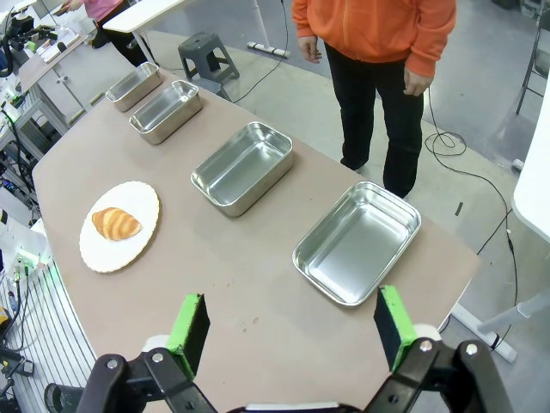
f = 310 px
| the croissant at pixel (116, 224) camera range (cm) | 58.1 |
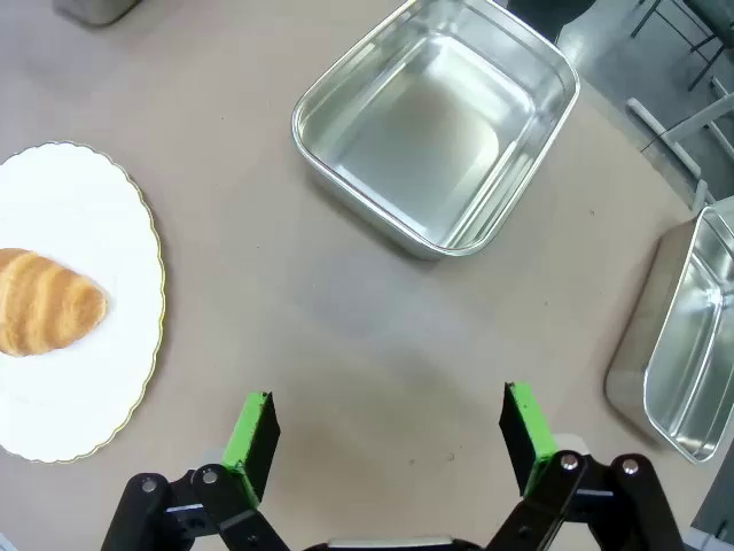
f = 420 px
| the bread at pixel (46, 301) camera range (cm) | 19.3 |
